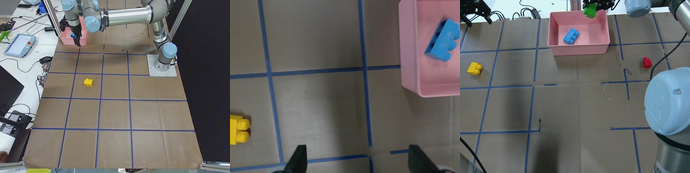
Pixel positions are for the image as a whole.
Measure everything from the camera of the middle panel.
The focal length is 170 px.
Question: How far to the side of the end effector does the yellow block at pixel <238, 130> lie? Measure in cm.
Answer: 27.2 left

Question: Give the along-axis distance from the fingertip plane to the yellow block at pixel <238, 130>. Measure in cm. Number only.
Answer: 22.8

